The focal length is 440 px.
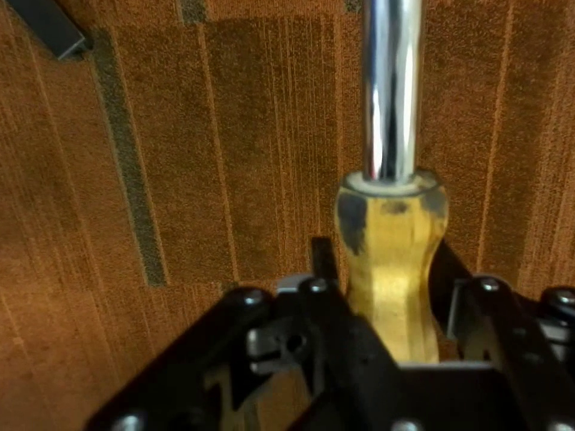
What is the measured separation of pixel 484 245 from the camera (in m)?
1.092

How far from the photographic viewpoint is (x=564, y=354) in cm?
11.5

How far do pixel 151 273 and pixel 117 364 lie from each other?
32.8cm

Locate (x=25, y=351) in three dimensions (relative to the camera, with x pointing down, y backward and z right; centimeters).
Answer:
(37.2, -121.8, -71.8)

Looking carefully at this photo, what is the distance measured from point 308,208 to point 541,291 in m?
0.670

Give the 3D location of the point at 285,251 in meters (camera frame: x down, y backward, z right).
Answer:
(0.088, -1.090, -0.005)

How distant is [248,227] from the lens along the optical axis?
106.1 cm

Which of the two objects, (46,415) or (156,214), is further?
(46,415)

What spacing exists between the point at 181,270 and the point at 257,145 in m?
0.383

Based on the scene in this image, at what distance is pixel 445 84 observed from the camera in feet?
3.030

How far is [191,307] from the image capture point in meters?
1.159

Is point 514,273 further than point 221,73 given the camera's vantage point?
Yes

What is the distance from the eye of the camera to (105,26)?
2.863 ft

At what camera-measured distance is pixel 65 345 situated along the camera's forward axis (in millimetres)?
1210

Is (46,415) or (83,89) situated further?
(46,415)

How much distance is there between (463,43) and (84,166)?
85.4 centimetres

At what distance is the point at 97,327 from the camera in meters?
1.184
